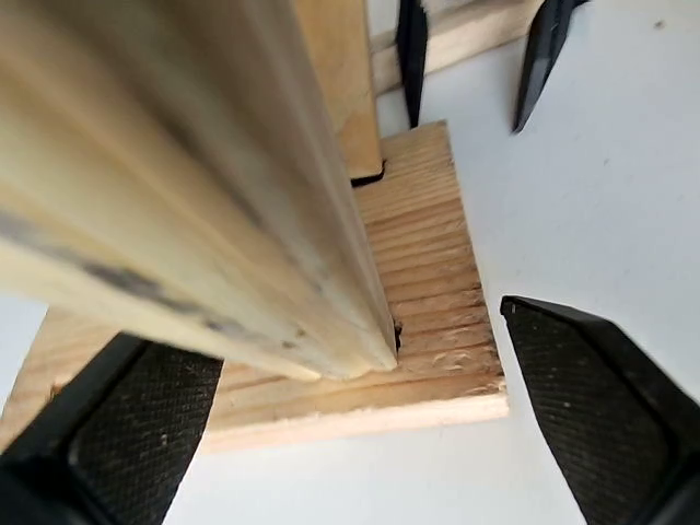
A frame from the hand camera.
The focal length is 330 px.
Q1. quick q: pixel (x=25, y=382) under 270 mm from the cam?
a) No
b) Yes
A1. b)

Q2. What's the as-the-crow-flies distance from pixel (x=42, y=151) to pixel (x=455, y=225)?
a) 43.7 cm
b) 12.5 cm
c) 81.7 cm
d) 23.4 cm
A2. b)

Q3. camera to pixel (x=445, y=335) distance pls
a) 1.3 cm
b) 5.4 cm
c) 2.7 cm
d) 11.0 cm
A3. d)

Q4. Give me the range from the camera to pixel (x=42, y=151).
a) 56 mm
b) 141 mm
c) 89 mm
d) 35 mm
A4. d)

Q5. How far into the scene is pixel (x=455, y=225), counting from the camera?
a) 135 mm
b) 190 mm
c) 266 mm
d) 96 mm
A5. a)

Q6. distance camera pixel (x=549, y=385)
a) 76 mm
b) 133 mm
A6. a)

